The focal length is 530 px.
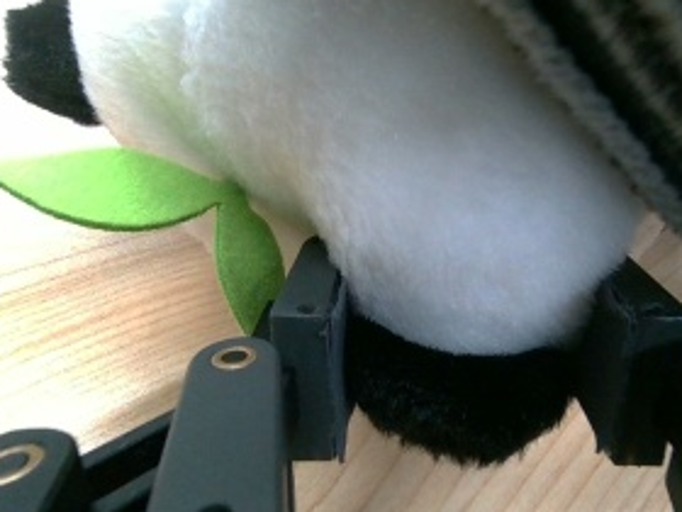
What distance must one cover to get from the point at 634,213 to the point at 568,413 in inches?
3.41

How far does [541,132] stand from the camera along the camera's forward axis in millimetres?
82

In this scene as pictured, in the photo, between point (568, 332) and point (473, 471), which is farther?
point (473, 471)

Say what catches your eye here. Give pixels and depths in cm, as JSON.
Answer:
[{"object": "plush toy", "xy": [422, 191], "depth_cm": 8.7}]

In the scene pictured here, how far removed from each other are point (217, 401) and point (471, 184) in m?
0.050

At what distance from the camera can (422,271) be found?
8.2 cm

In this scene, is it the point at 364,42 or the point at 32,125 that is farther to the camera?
the point at 32,125

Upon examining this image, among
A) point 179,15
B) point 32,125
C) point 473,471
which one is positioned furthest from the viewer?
point 32,125

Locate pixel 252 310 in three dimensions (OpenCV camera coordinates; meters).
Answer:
(-0.017, 0.011, 0.106)

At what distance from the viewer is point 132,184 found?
0.098m

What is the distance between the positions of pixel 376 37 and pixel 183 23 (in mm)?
32

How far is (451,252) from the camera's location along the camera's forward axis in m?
0.089

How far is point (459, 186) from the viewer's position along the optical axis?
8.5 cm

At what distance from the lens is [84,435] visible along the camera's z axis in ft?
0.406

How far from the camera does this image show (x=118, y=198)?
0.095 m

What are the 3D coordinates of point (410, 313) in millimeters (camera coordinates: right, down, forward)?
(11, 9, 85)

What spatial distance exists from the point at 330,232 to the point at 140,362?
75 mm

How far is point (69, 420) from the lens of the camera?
125 mm
